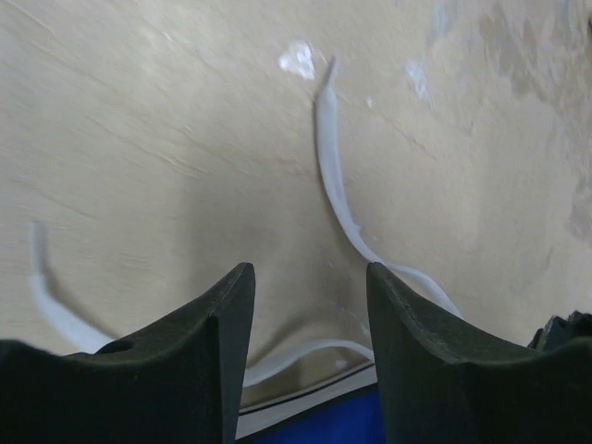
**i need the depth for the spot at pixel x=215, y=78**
17.2 centimetres

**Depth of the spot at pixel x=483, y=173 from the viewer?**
24.0 centimetres

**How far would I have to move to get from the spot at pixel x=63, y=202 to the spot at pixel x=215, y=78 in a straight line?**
7.8 centimetres

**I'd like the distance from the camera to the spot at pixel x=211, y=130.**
17.3 centimetres

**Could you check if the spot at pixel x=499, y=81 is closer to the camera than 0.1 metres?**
No

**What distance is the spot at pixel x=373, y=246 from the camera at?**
21.2 centimetres

